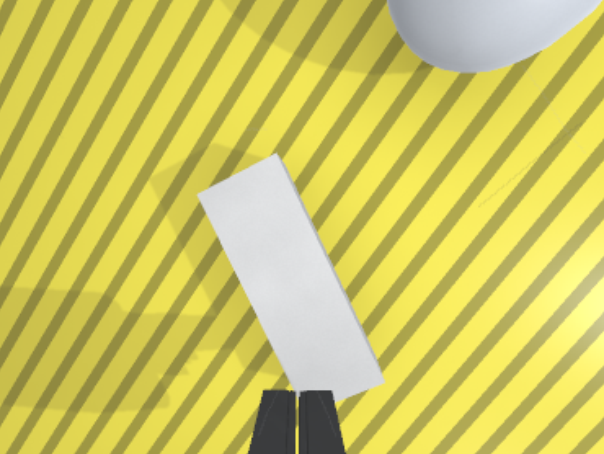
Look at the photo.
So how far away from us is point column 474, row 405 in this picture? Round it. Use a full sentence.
In camera coordinates, point column 474, row 405 has a depth of 13 cm.
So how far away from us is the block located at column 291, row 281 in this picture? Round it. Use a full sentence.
In camera coordinates, the block located at column 291, row 281 has a depth of 11 cm.
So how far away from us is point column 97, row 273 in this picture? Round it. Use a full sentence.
In camera coordinates, point column 97, row 273 has a depth of 14 cm.
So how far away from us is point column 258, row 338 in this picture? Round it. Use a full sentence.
In camera coordinates, point column 258, row 338 has a depth of 14 cm.
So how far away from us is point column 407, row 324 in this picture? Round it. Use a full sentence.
In camera coordinates, point column 407, row 324 has a depth of 13 cm.
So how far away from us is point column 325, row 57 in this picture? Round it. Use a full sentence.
In camera coordinates, point column 325, row 57 has a depth of 13 cm.
